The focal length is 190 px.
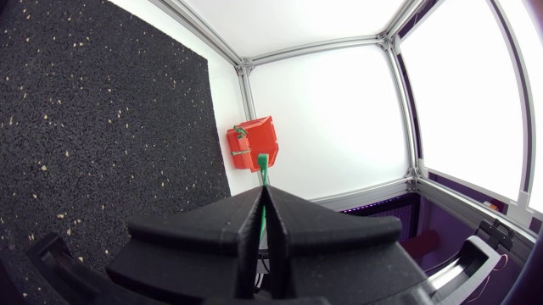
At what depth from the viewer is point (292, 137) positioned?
87.5 centimetres

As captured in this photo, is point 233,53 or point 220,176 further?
point 233,53

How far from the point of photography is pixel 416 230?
2.04 meters

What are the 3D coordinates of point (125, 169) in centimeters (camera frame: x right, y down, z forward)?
(-18.5, 4.1, 20.9)

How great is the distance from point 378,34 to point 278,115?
0.66m

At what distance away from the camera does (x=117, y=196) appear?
184 millimetres

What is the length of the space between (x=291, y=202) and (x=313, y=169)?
0.83 meters

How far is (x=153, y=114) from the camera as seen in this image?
28.6cm

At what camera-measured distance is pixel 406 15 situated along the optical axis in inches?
18.39

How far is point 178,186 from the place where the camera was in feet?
1.03

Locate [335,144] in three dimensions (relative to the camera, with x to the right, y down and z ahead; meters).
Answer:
(0.328, 0.028, 0.835)

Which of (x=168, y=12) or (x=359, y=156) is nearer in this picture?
(x=168, y=12)

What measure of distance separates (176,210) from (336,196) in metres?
0.73

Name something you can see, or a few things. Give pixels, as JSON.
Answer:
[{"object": "tie", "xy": [264, 165]}, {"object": "red box", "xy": [254, 145]}]

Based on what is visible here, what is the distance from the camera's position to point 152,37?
0.29 meters

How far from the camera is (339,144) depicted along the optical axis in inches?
32.70

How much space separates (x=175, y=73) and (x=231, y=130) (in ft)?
0.95
